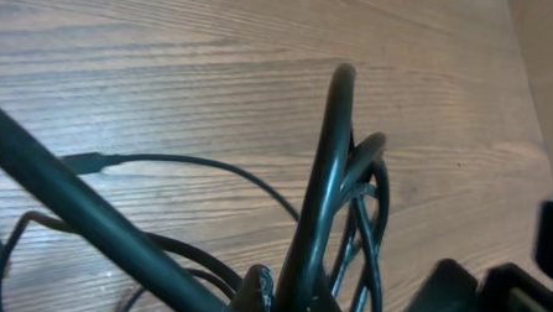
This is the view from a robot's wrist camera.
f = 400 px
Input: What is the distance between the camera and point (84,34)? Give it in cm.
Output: 32.4 centimeters
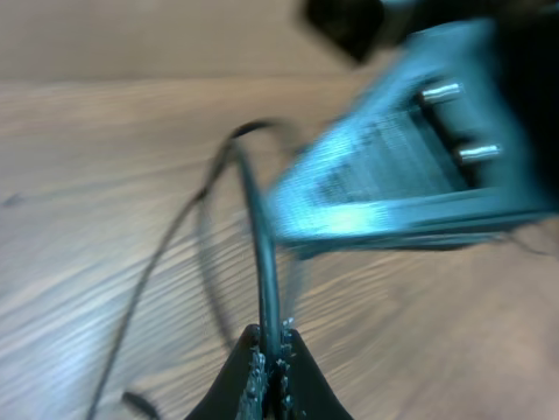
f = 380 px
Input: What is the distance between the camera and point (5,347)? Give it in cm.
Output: 30.5 centimeters
